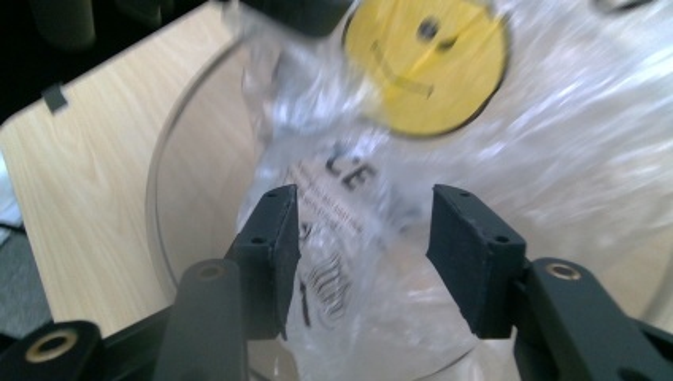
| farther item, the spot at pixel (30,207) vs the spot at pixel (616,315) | spot at pixel (30,207) |
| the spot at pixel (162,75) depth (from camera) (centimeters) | 39 |
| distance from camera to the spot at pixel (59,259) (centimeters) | 29 |
